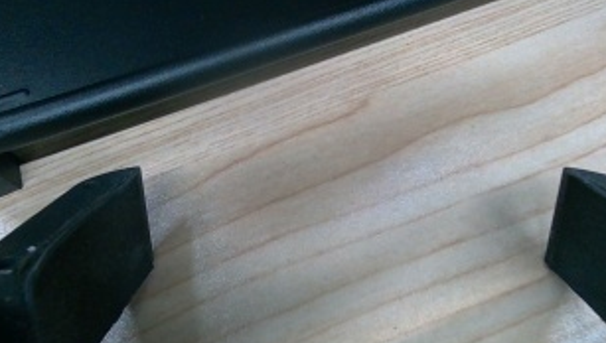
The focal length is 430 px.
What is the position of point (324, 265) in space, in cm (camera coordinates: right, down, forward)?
(0.5, 2.3, 10.5)

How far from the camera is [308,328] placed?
0.324 ft

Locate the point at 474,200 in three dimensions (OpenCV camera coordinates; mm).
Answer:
(44, 7, 110)

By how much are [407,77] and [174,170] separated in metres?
0.070

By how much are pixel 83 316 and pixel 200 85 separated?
63mm

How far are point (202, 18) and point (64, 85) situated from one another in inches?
1.55

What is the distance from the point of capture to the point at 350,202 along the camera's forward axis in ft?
0.362

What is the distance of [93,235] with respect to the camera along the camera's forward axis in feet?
0.234

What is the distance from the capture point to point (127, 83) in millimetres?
107

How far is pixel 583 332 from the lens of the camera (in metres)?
0.090

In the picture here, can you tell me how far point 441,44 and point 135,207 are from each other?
96 millimetres

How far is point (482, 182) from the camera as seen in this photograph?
11.2 cm

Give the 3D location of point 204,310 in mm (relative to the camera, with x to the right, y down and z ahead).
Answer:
(-23, 32, 100)

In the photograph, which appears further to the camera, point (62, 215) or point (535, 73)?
point (535, 73)

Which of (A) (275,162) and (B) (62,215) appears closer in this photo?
(B) (62,215)

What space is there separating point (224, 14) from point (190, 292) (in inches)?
2.89

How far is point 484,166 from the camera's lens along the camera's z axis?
0.372ft

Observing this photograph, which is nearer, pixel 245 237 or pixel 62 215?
pixel 62 215

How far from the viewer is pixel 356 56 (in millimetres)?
127

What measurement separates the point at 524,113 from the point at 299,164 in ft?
0.213

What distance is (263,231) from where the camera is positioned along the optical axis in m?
0.108
